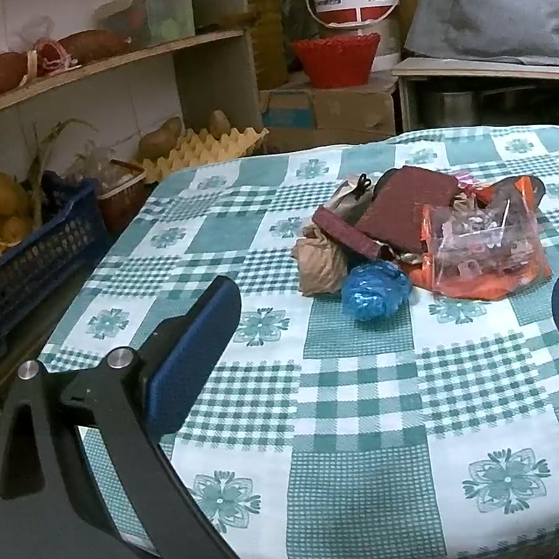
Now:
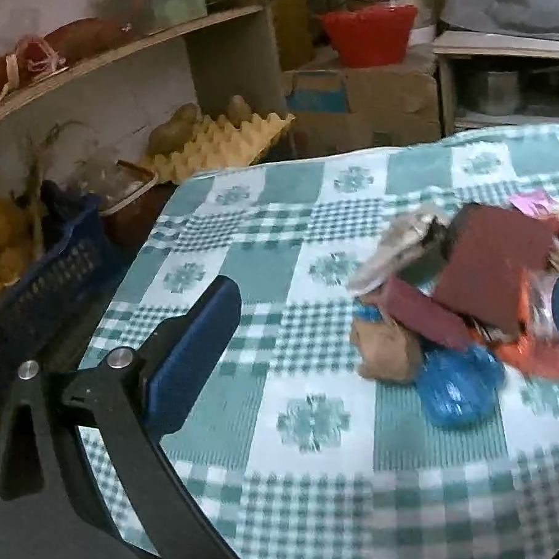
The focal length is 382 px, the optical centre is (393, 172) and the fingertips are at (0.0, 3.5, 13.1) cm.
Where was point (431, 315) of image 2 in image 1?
[351, 232]
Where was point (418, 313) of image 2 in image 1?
[342, 229]
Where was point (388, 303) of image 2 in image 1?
[319, 221]
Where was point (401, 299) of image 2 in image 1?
[329, 220]
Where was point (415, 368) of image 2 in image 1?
[342, 279]
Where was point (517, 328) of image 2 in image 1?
[421, 249]
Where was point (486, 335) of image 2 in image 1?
[398, 258]
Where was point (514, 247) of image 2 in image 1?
[423, 192]
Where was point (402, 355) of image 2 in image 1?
[329, 262]
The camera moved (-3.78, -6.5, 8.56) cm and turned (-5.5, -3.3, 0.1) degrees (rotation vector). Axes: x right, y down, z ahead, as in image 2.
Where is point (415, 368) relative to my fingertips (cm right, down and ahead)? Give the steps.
Match in image 1: (342, 279)
Lens distortion: too large to triangulate
Depth: about 20.9 cm
Right of the camera: about 1.3 cm
Down from the camera: about 11.8 cm
From the fingertips = (right, down, depth) - fingertips = (1.3, 11.8, 20.9) - (0.0, 3.5, 13.1) = (1.3, 8.3, 7.8) cm
Is that point where the fingertips would close? no
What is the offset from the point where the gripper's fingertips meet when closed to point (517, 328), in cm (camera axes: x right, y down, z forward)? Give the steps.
Match in image 1: (421, 249)
Lens distortion: too large to triangulate
Depth: about 21.2 cm
Right of the camera: about 7.6 cm
Down from the camera: about 9.6 cm
From the fingertips = (right, down, depth) - fingertips = (7.6, 9.6, 21.2) - (0.0, 3.5, 13.1) = (7.6, 6.1, 8.1) cm
Is that point where the fingertips would close? no
